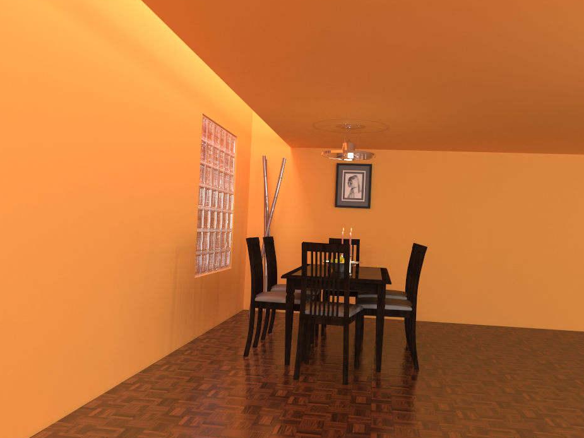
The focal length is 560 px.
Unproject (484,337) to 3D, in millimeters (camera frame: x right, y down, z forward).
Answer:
(1674, 1029, 4851)

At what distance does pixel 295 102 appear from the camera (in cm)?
372

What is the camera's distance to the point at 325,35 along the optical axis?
2402 millimetres

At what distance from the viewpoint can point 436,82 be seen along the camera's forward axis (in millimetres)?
3062

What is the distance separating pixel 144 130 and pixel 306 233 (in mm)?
2845

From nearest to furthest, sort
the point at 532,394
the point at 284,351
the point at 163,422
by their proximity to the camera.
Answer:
the point at 163,422
the point at 532,394
the point at 284,351

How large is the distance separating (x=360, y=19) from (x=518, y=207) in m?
3.89

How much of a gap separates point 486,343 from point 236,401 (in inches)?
101

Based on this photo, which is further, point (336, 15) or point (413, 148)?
point (413, 148)

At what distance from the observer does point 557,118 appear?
3832 mm

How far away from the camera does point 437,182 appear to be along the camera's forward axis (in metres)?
5.61

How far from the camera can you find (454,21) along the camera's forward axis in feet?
7.13

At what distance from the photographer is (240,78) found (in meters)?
3.18

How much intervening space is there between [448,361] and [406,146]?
2264mm

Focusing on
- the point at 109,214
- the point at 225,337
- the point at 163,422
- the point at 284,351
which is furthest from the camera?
the point at 225,337

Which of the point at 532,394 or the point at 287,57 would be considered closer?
the point at 287,57

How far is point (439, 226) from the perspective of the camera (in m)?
5.60

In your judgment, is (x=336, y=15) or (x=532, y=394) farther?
(x=532, y=394)

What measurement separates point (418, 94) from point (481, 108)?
572mm

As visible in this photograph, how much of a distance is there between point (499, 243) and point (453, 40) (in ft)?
11.7

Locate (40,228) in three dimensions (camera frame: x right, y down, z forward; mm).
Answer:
(-1009, 37, 2260)

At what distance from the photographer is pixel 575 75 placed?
9.21ft

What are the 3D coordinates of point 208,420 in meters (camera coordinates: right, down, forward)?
(-0.38, 0.90, 2.53)
